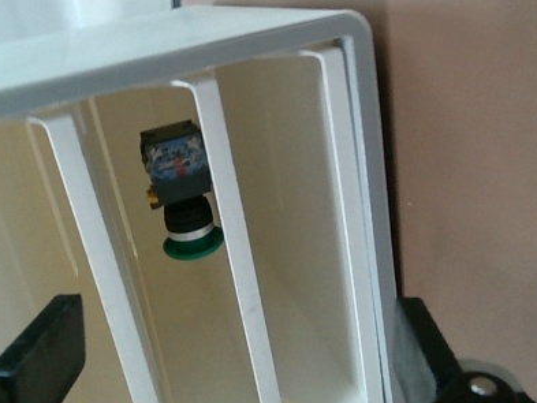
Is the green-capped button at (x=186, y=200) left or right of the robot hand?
left

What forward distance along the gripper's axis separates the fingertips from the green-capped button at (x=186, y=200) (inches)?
6.0

